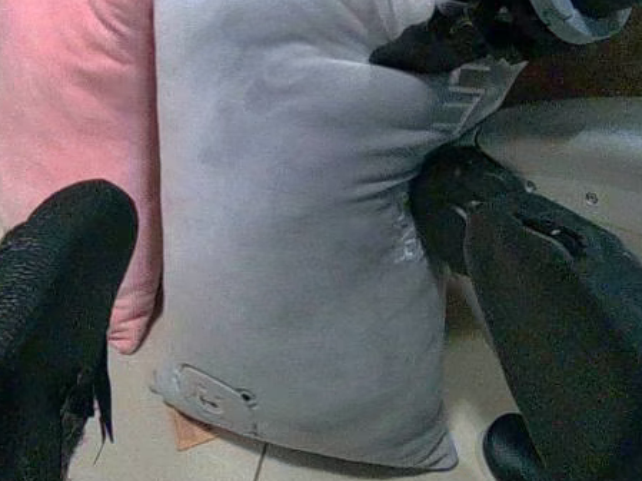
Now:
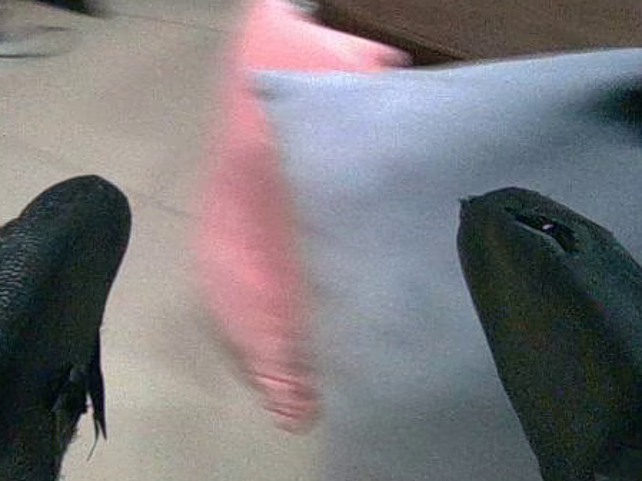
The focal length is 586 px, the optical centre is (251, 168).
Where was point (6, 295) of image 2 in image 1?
on the gripper
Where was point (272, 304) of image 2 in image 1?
hidden
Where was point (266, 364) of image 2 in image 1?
hidden
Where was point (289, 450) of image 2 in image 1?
[127, 364]
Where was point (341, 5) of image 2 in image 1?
out of view
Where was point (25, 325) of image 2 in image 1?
on the gripper
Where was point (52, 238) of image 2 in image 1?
on the gripper
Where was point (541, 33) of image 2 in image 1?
out of view
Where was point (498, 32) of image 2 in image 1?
out of view
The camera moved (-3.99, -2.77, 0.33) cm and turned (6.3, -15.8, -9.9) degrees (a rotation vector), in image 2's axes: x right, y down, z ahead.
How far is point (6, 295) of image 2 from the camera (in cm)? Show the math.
In image 1: it moves with the camera, so can't triangulate
Depth by eye ~ 6.4 cm
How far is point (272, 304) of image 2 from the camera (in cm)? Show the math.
In image 1: hidden, so can't triangulate
Depth by eye ~ 55.6 cm
